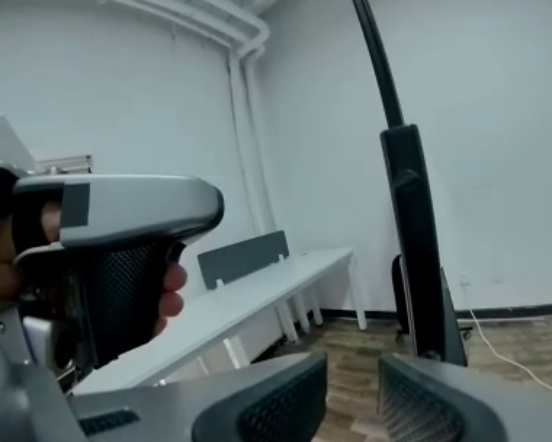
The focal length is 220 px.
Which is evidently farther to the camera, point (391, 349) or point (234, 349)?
point (391, 349)

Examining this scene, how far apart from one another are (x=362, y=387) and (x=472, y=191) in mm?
1521

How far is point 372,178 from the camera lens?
1.595 m

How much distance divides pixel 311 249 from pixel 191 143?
1344 millimetres

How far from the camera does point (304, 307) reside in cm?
201.5

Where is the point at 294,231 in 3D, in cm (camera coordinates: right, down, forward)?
(17.1, 10.3, 213.0)

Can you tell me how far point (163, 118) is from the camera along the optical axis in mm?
1563

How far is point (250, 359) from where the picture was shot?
5.299 feet

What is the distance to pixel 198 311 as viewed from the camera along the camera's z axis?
110.0cm

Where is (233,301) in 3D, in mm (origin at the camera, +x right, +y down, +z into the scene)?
(-235, 408, 1117)

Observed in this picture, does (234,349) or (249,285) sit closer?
(234,349)

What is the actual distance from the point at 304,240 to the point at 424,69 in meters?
1.753

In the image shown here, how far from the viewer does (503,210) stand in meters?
0.953

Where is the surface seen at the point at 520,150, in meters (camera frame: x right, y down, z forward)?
(1.505, -0.542, 0.826)

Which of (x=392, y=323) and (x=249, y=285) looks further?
(x=392, y=323)

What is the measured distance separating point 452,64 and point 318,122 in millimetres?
1146

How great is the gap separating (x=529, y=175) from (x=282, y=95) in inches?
84.68

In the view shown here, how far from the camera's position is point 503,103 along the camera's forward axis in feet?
2.824

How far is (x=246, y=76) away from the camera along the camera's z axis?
2071 mm

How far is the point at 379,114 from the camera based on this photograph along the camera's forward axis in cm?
149.1

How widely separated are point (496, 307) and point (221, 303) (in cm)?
192.0
